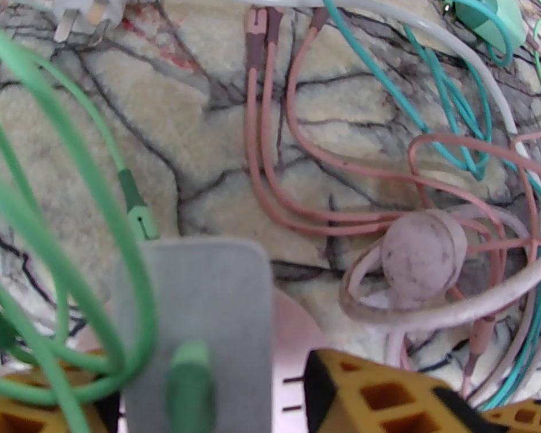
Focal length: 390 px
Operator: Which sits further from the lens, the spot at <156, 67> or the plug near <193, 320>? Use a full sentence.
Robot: Of the pair the plug near <193, 320> and the spot at <156, 67>, the one farther out is the spot at <156, 67>.
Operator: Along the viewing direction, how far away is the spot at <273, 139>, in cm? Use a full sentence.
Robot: The z-distance from the camera to the spot at <273, 139> is 16.2 centimeters.
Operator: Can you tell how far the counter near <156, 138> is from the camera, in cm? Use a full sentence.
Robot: The z-distance from the camera to the counter near <156, 138> is 15.2 centimeters.
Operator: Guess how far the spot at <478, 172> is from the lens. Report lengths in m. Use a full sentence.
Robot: From the lens, the spot at <478, 172> is about 0.166 meters away.
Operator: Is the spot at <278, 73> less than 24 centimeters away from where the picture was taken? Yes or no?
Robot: Yes.
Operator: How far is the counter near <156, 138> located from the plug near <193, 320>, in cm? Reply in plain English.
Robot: Straight-line distance, the counter near <156, 138> to the plug near <193, 320>: 9.9 centimeters.
